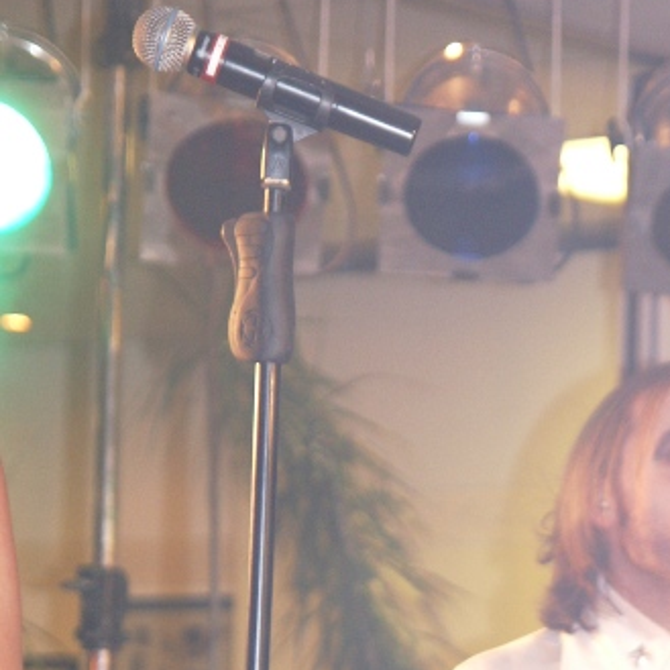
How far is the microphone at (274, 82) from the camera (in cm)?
336.0
